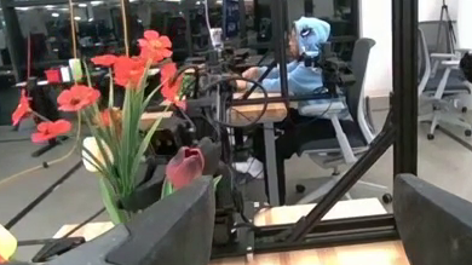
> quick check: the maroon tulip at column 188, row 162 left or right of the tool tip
left
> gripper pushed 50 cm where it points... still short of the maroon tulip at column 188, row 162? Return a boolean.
False
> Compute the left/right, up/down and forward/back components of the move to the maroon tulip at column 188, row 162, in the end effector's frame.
9.7 cm left / 11.7 cm down / 26.5 cm forward
